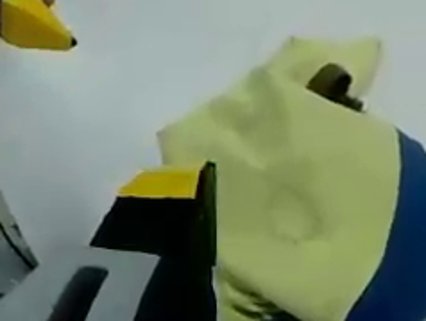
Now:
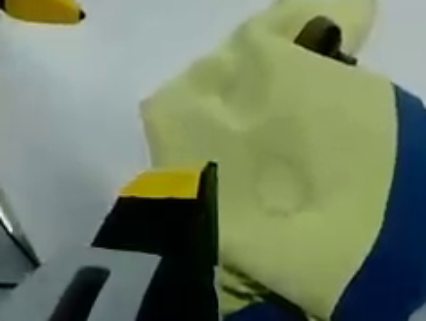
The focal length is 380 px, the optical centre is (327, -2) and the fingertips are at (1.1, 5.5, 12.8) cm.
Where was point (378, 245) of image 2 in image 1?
[381, 269]
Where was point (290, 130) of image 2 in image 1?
[304, 168]
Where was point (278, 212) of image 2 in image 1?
[288, 239]
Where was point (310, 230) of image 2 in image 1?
[318, 256]
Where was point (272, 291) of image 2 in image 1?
[282, 310]
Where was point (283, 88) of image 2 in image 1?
[298, 130]
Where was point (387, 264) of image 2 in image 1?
[389, 286]
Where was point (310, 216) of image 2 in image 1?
[318, 244]
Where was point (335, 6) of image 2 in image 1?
[346, 53]
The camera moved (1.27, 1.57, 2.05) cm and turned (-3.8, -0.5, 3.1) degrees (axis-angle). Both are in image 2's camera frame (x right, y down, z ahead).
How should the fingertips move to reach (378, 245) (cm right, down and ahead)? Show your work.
In image 1: (381, 269)
Lens distortion: too large to triangulate
Depth ≈ 14.7 cm
Right of the camera ≈ 2.3 cm
Down from the camera ≈ 11.3 cm
Offset = (right, down, depth) - fingertips = (2.3, 11.3, 14.7) - (1.1, 5.5, 12.8) = (1.2, 5.8, 1.9) cm
Would closing now pinch that exact spot? no
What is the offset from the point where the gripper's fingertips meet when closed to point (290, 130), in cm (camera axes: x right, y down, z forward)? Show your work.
In image 1: (304, 168)
Lens distortion: noticeable, but triangulation still works here
Without the rotation = (304, 168) rotated by (3.8, 0.5, -3.1) degrees = (316, 139)
Parallax in x = 316 - 290 = 26 px
Pixels from centre = 316 - 327 = -11 px
Depth = (focal length × move right - pixels from centre × move ahead) / parallax = (380 × 1.27 - (-11) × 2.05) / 26 = (482.6 - (-22.55)) / 26 = 505.15 / 26 = 19.4 cm
Right of the camera ≈ -2.0 cm
Down from the camera ≈ 7.0 cm
Offset = (right, down, depth) - fingertips = (-2.0, 7.0, 19.4) - (1.1, 5.5, 12.8) = (-3.1, 1.5, 6.6) cm
Would closing now pinch that exact spot? no
